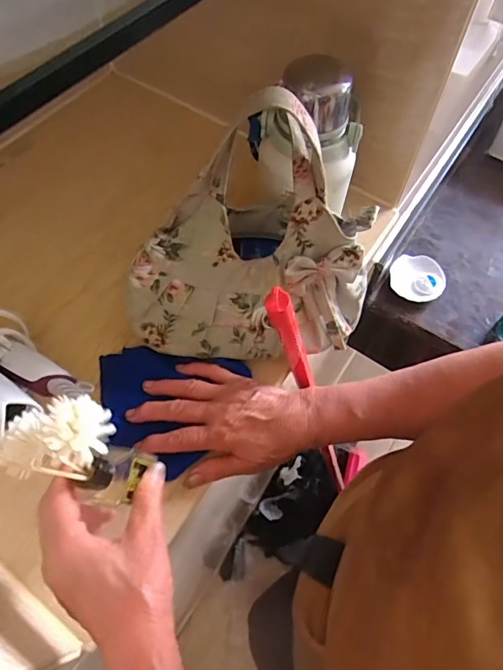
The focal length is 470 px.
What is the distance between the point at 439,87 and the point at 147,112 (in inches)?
14.27

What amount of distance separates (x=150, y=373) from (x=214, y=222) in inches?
6.70

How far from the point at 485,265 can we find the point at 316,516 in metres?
0.69

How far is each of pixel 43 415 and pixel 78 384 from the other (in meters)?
0.16

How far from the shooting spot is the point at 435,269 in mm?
761

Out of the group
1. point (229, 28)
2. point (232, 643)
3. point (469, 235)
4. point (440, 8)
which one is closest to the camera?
point (440, 8)

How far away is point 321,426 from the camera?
428mm

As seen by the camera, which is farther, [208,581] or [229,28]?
[208,581]

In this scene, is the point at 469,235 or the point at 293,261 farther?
the point at 469,235

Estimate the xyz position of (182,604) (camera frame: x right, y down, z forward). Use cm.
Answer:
(-15.2, 59.0, 107.7)

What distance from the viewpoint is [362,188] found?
606 millimetres

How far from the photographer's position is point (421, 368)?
42.1 centimetres

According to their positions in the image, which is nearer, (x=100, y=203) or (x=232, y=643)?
(x=100, y=203)

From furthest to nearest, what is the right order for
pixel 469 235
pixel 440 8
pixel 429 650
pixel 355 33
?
pixel 469 235, pixel 355 33, pixel 440 8, pixel 429 650

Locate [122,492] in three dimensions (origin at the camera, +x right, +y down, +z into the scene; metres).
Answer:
(-0.093, 0.113, 0.347)

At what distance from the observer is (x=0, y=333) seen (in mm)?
441

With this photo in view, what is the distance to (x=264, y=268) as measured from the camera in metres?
0.46

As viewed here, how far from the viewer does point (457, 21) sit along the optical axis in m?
0.39

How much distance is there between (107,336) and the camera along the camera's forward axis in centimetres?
51.0

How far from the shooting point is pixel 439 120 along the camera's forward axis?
84.4 cm

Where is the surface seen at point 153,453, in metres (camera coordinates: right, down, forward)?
(-0.091, 0.108, 0.441)

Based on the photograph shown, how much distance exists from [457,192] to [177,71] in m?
0.54

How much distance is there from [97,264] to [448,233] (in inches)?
23.34
